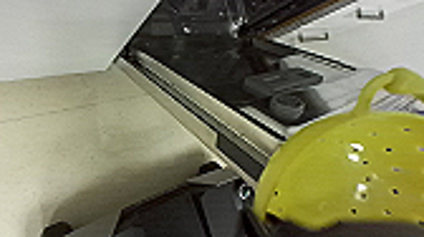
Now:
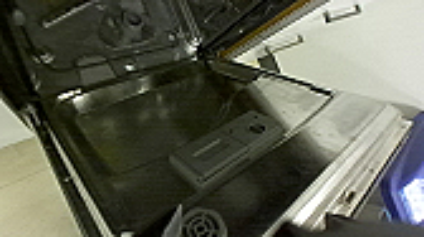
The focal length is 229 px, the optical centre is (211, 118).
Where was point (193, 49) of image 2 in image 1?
[235, 27]
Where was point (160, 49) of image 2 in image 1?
[210, 20]
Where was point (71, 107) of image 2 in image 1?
[146, 48]
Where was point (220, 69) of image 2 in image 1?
[260, 45]
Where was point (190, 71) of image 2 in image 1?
[234, 43]
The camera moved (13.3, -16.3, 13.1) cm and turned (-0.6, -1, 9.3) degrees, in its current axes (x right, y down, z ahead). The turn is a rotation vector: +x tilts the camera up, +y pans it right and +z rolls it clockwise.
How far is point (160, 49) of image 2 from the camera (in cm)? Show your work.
In image 1: (210, 20)
Lens distortion: small
Without the rotation = (210, 20) rotated by (0.6, 1, -9.3) degrees = (198, 18)
Parallax in x = 198 - 160 = 38 px
Pixels from centre = 198 - 211 = -13 px
Depth = (focal length * move right - pixels from centre * move ahead) / parallax = (229 * 13.3 - (-13) * 13.1) / 38 = (3045.7 - (-170.3)) / 38 = 3216 / 38 = 84.6 cm
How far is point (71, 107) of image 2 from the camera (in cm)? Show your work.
In image 1: (146, 48)
Lens distortion: small
Without the rotation = (146, 48) rotated by (0.6, 1, -9.3) degrees = (139, 57)
Parallax in x = 139 - 71 = 68 px
Pixels from centre = 139 - 211 = -72 px
Depth = (focal length * move right - pixels from centre * move ahead) / parallax = (229 * 13.3 - (-72) * 13.1) / 68 = (3045.7 - (-943.2)) / 68 = 3988.9 / 68 = 58.7 cm
